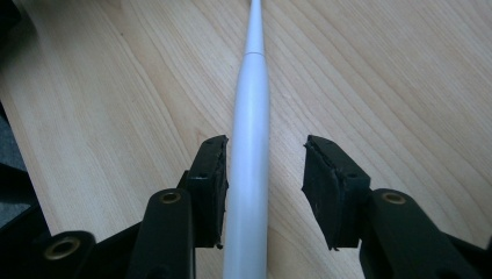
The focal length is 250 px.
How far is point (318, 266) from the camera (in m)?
0.154
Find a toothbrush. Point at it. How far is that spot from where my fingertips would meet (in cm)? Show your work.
Where the fingertips would meet: at (265, 158), depth ~ 11.2 cm
Toothbrush: at (245, 258), depth ~ 14.2 cm
Ahead = object depth - fingertip depth = 14.2 - 11.2 = 3.0 cm
Right of the fingertips ~ -0.9 cm
Down from the fingertips ~ 5.9 cm
Straight-line distance = sqrt(ahead**2 + right**2 + down**2) = sqrt(3.0**2 + (-0.9)**2 + 5.9**2) = 6.7 cm
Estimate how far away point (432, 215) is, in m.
0.153
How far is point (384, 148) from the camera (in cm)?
16.6
